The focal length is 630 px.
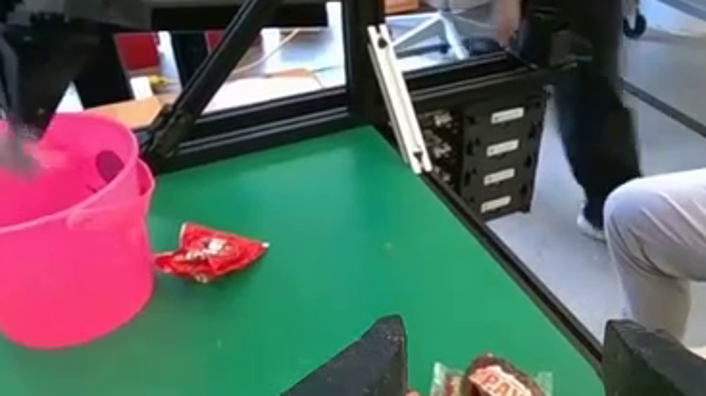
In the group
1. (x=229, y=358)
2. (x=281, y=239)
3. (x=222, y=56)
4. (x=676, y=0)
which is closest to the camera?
(x=229, y=358)

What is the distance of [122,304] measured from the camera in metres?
0.46

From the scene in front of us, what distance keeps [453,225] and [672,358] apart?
0.47 metres

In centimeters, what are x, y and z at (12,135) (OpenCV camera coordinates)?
(-20.9, -3.8, 41.6)

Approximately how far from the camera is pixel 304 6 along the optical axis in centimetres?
87.7

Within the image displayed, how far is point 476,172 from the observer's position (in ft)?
2.52

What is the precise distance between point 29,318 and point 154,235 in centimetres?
13.8

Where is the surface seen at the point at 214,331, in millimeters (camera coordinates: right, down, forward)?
(-98, 97, 456)

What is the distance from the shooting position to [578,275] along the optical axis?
162.3 cm

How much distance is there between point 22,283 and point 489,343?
0.30 metres

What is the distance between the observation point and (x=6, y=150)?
0.48 meters

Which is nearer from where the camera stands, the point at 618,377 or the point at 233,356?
the point at 618,377

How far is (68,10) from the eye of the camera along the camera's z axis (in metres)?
0.34

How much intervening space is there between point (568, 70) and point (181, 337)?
21.72 inches

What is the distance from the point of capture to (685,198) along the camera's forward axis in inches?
29.82

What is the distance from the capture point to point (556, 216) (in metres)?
1.84

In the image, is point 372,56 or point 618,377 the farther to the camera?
point 372,56

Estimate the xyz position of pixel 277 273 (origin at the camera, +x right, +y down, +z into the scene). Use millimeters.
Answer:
(-58, 61, 502)

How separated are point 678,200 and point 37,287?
71.9 cm

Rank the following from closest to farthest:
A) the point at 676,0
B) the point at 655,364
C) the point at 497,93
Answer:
the point at 655,364 < the point at 497,93 < the point at 676,0

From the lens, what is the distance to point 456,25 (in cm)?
270.5

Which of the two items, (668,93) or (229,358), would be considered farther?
(668,93)

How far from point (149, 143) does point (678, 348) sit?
1.923 ft
